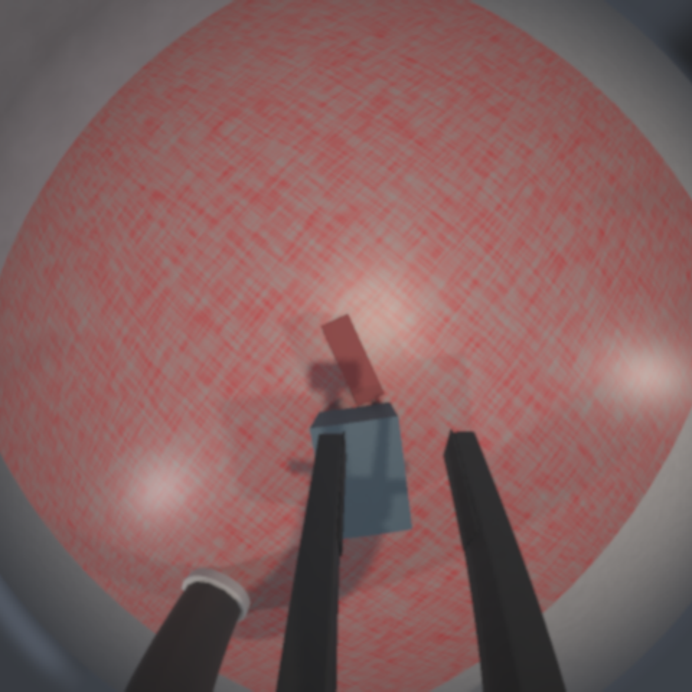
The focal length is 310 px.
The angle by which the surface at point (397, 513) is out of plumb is 90 degrees.
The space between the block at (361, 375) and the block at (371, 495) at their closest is 0.5 cm.
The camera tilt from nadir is 2 degrees.
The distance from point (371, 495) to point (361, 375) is 10.1 cm.
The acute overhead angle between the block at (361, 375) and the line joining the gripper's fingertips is 65 degrees.
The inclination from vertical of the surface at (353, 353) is 90 degrees.
